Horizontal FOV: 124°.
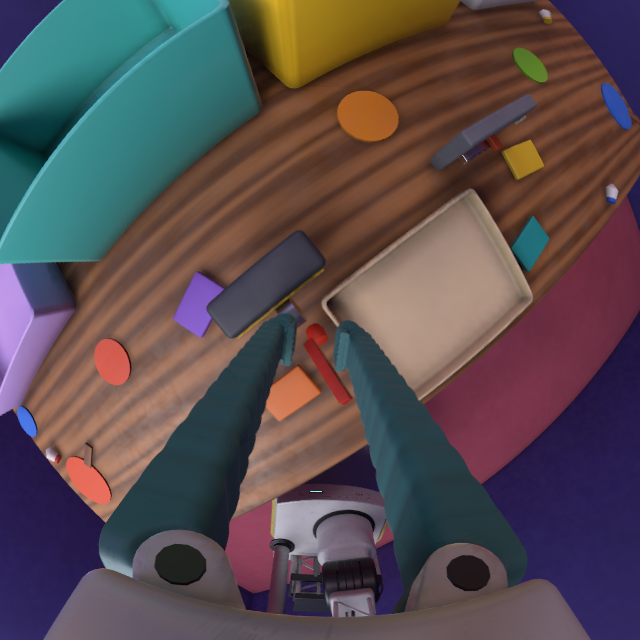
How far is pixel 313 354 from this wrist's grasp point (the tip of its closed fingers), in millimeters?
17

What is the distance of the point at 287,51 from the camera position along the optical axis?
28.2 cm

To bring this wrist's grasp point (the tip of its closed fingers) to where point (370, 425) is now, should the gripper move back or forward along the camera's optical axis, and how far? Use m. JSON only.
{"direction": "back", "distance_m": 0.159}

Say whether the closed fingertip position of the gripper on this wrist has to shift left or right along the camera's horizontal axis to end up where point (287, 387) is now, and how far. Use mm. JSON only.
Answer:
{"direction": "left", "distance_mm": 46}

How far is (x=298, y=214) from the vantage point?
0.42 metres

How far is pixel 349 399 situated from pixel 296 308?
120 millimetres

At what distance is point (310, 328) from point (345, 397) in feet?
0.49

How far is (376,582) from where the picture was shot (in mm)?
542

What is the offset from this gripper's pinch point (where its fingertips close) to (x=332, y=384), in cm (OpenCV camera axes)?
(1.7, 4.2, -1.3)

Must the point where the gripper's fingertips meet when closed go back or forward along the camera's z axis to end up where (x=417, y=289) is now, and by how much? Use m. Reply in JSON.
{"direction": "forward", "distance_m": 0.134}

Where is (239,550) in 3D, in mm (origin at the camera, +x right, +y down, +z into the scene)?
(-514, 1473, 1444)

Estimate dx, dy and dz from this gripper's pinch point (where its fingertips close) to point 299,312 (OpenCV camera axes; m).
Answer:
(-0.019, -0.030, 0.035)

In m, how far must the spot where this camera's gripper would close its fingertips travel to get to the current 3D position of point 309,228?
0.20

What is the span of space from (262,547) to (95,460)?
1.44 m

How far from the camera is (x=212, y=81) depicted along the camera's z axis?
0.26 metres

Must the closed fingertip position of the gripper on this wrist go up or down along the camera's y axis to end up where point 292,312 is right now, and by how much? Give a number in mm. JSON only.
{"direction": "up", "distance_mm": 30}

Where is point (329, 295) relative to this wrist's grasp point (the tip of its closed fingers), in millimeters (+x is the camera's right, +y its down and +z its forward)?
(18, -55, 104)

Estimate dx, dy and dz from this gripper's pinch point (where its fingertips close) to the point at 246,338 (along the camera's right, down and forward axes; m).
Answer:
(-0.111, 0.007, 0.153)

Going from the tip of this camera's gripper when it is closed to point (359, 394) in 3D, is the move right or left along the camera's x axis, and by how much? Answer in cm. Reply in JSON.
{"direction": "right", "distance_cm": 3.0}

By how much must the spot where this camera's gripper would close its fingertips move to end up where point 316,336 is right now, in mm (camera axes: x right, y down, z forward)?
(0, 1, 98)
